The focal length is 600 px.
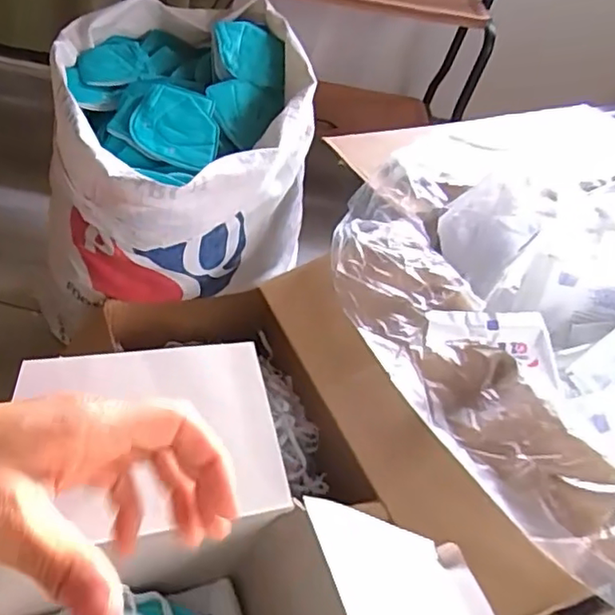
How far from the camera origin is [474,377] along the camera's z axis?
0.67 metres

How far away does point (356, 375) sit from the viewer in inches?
26.68

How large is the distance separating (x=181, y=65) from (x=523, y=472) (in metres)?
0.68

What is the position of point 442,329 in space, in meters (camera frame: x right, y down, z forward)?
(0.123, 0.013, 0.664)

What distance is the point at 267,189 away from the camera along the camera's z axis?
2.482 ft

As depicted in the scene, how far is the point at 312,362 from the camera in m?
0.69

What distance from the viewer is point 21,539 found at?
214 mm

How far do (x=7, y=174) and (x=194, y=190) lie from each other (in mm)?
1192

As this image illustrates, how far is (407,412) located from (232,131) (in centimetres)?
40.1

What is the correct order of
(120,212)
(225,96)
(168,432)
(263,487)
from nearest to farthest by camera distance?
1. (168,432)
2. (263,487)
3. (120,212)
4. (225,96)

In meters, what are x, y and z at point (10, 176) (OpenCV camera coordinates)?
(-0.850, -0.374, 1.534)

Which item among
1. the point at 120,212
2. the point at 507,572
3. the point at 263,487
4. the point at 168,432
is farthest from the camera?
the point at 120,212

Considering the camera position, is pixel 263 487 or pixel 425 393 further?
pixel 425 393

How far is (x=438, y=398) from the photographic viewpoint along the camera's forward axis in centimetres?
66.6

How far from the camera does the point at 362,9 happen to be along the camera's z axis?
139.8 cm

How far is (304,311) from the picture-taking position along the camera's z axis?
0.72 m

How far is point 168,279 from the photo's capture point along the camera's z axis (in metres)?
0.76

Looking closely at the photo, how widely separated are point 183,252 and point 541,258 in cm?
43.4

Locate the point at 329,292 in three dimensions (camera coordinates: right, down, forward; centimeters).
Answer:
(1.5, -2.4, 71.5)

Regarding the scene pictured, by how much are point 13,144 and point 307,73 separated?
1.14 metres

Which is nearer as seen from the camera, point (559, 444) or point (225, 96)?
point (559, 444)

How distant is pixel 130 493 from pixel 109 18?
2.537 feet

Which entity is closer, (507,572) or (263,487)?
(263,487)
